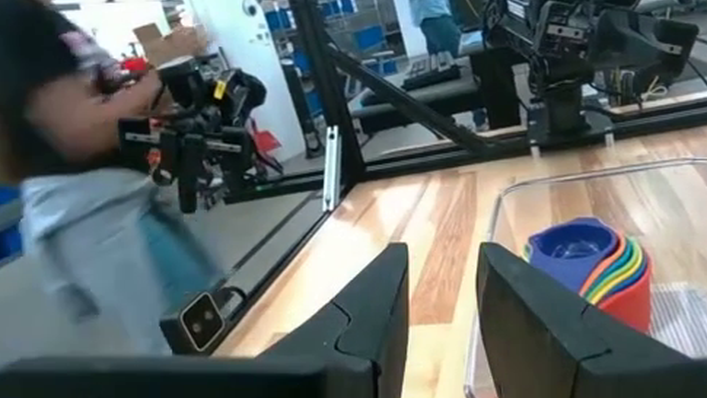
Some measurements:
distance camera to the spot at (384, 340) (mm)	67
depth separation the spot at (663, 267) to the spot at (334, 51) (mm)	395
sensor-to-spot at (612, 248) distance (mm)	288
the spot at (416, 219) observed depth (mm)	623
